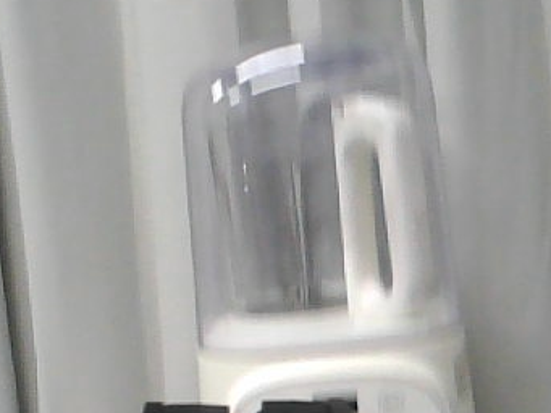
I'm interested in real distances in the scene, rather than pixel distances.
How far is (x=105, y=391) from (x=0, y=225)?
0.18 m

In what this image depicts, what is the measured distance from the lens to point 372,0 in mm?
747

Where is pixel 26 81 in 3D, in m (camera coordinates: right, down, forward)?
(-0.222, -0.112, 0.716)

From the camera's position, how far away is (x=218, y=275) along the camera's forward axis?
0.65 meters

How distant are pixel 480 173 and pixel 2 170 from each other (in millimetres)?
433

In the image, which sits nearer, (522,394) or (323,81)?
(323,81)

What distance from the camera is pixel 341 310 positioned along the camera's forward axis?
586 mm

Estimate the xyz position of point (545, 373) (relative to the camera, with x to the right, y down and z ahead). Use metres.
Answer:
(0.235, 0.147, 0.710)

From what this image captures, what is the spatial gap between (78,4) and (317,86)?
27.7 cm

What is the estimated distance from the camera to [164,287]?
28.30 inches

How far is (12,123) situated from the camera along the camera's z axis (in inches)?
27.98

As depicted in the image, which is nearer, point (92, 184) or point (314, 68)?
point (314, 68)

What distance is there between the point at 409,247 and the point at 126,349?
307 mm

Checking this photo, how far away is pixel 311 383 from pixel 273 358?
0.03m

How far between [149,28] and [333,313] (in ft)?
1.04

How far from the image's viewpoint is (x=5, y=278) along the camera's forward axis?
29.27 inches

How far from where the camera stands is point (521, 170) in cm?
72.2

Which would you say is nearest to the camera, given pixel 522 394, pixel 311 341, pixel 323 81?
pixel 311 341

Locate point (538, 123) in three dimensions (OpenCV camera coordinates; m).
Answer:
(0.231, -0.073, 0.727)

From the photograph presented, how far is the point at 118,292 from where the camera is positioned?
73.3cm

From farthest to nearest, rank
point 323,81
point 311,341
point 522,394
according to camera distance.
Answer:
point 522,394 > point 323,81 > point 311,341

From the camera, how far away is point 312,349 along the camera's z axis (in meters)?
0.53
